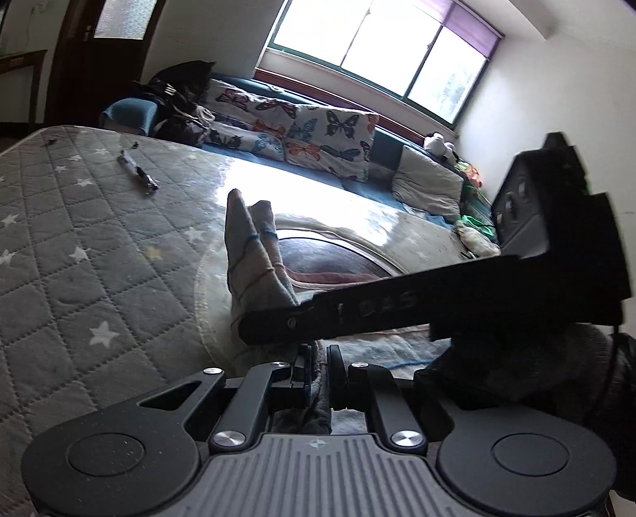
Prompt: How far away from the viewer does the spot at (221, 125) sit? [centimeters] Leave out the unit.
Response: 153.6

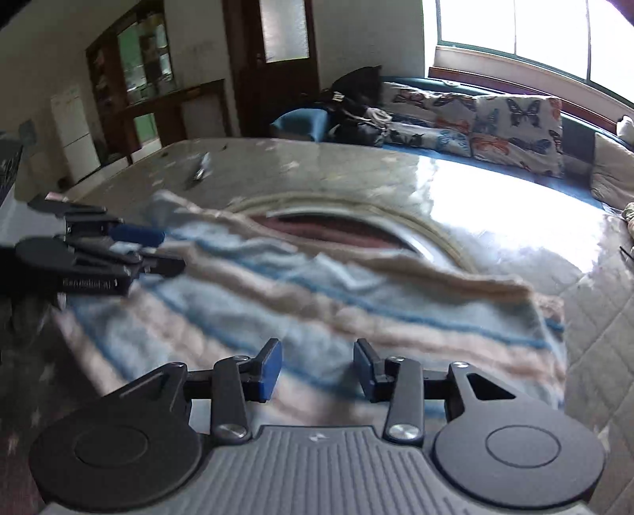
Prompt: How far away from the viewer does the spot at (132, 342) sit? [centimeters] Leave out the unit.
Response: 18.5

